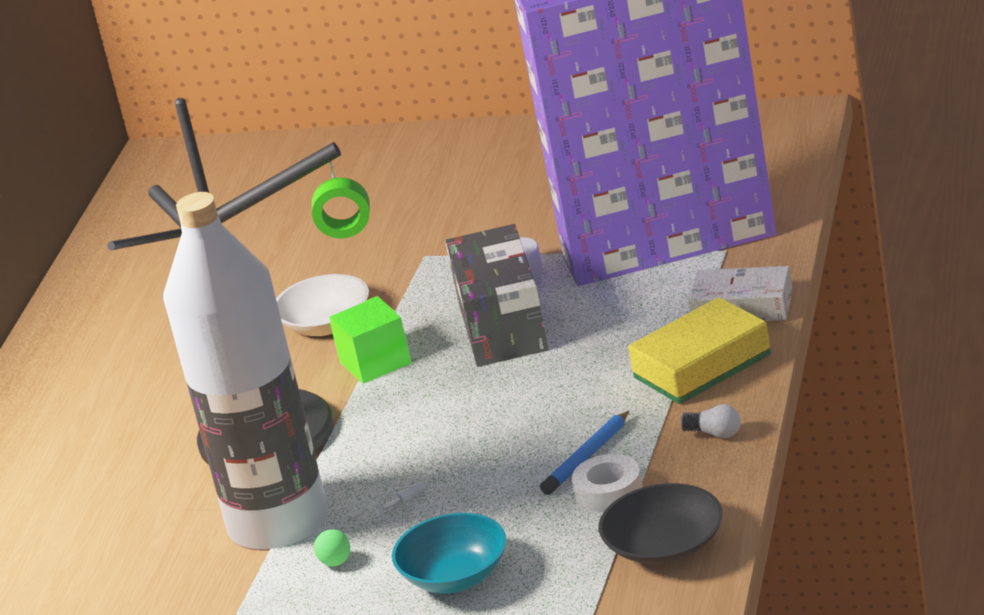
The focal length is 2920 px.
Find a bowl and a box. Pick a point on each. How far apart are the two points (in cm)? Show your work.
Bowl: at (660, 523), depth ≈ 237.0 cm
Box: at (496, 295), depth ≈ 259.8 cm
Gap in the image plane ≈ 22.8 cm
Depth gap = 259.8 − 237.0 = 22.8 cm
Straight-line distance = √(gap in the image plane² + depth gap²) = √(22.8² + 22.8²) = 32.2 cm
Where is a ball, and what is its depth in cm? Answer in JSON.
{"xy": [332, 547], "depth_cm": 238.8}
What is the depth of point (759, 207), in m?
2.721
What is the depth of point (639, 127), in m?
2.655
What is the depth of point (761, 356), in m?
2.557
